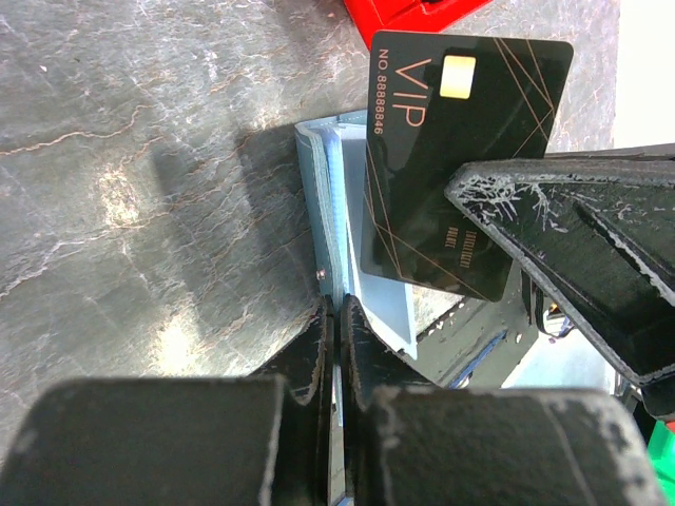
Operator: how far away is the spot at pixel x=90, y=42 from the camera in this shot
1. 13 cm
2. 27 cm
Robot: 1. 13 cm
Operator: does the spot at pixel x=135, y=25 sit closer to the lens than the spot at pixel x=319, y=347 does
1. No
2. Yes
Robot: 1. No
Operator: Tell me how much more distant the spot at pixel x=439, y=348 is than the spot at pixel x=2, y=337.
1. 18 cm
2. 28 cm
Robot: 1. 18 cm
Operator: What is the distance between the camera and the black VIP credit card @ x=456, y=158?
1. 20 cm
2. 13 cm
Robot: 2. 13 cm
Operator: is the camera less than 17 cm away from the spot at pixel x=507, y=332
1. Yes
2. No
Robot: 2. No
